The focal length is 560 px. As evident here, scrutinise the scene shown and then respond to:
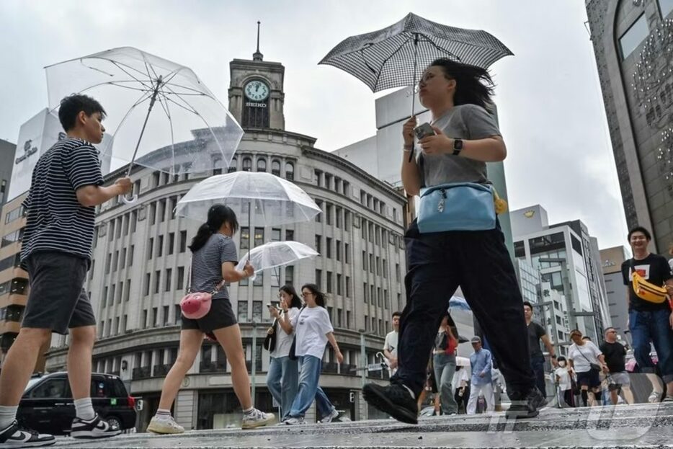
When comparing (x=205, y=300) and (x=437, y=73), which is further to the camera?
(x=205, y=300)

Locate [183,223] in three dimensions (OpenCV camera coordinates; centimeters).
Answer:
(-1225, -12, 4456)

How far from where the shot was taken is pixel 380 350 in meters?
47.7

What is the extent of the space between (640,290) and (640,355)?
77 centimetres

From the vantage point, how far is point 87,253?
10.6 feet

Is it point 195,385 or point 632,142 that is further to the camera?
point 195,385

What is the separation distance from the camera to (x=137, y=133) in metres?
6.12

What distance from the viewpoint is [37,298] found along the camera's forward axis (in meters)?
2.99

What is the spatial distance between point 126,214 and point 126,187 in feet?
155

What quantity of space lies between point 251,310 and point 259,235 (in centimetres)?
594

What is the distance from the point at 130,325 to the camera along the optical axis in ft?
140

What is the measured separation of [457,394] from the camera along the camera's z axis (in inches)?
663

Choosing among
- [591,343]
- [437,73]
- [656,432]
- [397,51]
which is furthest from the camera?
[591,343]

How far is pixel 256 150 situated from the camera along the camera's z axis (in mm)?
46875

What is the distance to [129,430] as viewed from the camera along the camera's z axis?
13836mm

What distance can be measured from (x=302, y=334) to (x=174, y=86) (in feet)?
10.1

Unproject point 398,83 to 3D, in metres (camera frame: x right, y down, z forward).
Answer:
(0.64, -1.45, 5.76)

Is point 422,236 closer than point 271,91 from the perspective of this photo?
Yes

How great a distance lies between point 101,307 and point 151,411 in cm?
1035

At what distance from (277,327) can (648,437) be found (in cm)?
575

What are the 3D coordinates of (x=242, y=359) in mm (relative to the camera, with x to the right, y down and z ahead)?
(-765, 1102, 4531)

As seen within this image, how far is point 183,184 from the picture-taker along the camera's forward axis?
4562 centimetres

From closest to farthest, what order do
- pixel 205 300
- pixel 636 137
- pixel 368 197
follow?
pixel 205 300 → pixel 636 137 → pixel 368 197
